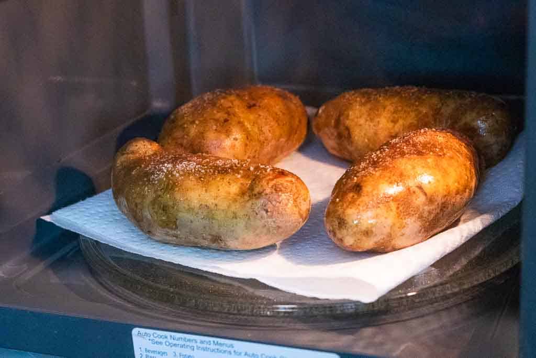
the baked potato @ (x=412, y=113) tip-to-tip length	14.1 cm
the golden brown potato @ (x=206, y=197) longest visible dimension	12.6 cm
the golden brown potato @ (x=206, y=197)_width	5.7 cm
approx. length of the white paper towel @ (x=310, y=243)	30.0 cm
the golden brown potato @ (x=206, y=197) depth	83.2 cm
